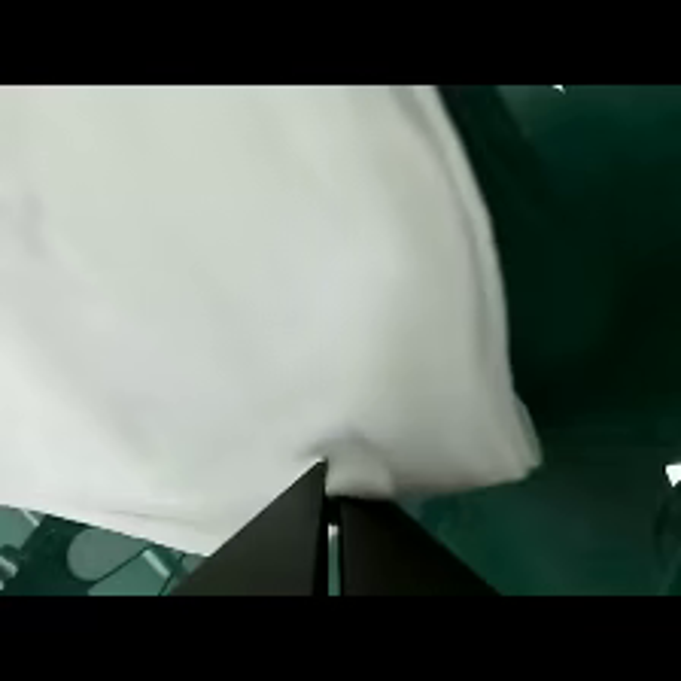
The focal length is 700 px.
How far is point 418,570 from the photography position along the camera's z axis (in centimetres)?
11.3

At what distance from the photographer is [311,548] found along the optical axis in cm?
12.0
